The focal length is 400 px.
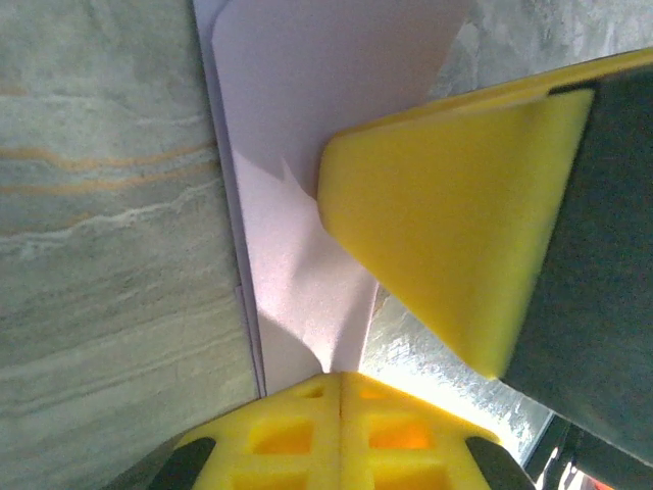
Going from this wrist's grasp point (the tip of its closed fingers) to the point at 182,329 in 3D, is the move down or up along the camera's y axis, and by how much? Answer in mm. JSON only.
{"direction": "up", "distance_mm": 22}

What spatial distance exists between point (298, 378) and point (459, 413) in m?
0.104

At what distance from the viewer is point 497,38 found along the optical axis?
0.114 meters

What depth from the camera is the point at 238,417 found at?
0.070 meters

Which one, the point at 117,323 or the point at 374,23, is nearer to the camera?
the point at 117,323

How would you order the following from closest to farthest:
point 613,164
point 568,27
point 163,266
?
point 613,164, point 163,266, point 568,27

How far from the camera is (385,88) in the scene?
0.272 feet

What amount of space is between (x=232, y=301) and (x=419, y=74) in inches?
2.56

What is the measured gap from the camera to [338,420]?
68mm

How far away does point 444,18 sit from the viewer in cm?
9.3

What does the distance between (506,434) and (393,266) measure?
0.212 m

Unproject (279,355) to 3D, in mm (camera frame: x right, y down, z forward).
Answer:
(-10, 22, 79)

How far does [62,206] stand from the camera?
1.88 inches

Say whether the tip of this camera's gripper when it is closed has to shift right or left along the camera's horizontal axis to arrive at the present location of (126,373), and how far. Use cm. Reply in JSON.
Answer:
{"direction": "left", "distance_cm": 3.1}

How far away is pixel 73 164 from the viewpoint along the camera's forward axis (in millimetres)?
48

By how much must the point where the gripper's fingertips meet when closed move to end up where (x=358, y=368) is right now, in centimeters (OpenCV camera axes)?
(0.5, -0.5, 0.7)

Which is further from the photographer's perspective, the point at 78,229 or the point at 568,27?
the point at 568,27

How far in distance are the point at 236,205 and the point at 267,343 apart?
28 millimetres

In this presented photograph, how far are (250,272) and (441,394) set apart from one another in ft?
0.337

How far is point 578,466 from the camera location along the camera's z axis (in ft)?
1.057

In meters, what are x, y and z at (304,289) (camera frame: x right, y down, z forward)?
(-0.005, 0.009, 0.079)

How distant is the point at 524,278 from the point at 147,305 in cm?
5.1

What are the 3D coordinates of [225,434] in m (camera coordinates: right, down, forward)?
(-0.017, 0.031, 0.064)

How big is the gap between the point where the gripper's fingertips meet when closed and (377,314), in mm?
22

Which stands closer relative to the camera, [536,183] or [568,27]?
[536,183]

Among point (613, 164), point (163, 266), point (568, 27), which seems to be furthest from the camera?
point (568, 27)

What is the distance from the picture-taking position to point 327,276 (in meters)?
0.083
